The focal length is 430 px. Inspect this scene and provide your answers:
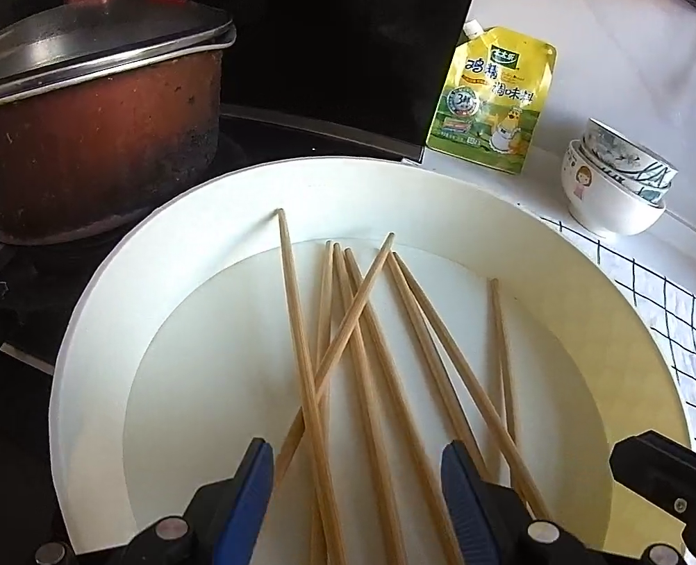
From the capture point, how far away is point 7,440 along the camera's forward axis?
0.540 feet

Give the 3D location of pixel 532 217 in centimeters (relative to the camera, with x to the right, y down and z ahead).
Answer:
(11.6, -4.4, 25.2)

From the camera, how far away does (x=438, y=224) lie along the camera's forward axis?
277 mm

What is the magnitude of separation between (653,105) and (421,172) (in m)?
0.408

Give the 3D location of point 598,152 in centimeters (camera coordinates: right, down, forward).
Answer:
(26.2, -14.8, 38.3)

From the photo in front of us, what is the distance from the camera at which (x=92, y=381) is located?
0.461ft

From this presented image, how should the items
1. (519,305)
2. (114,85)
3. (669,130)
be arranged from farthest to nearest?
(669,130), (519,305), (114,85)

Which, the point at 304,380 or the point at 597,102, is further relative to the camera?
the point at 597,102

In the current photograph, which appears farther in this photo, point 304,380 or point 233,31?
point 233,31

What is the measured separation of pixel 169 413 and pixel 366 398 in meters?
0.094

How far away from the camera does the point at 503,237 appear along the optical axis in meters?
0.268

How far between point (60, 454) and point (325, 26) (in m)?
0.438

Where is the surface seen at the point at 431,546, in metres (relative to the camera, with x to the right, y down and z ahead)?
(0.036, 0.111, 0.152)

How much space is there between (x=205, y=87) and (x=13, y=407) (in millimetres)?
207

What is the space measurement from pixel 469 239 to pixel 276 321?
0.460ft

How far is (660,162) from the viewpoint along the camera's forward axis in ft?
1.108

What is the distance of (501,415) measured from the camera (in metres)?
0.206

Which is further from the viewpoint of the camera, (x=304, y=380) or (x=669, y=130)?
(x=669, y=130)

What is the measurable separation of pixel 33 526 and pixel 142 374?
0.327 feet

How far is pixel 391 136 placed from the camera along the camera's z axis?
18.18 inches

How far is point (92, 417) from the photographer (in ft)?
0.444

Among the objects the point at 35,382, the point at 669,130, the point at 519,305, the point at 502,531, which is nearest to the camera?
the point at 502,531

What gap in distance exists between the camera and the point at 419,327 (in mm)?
235
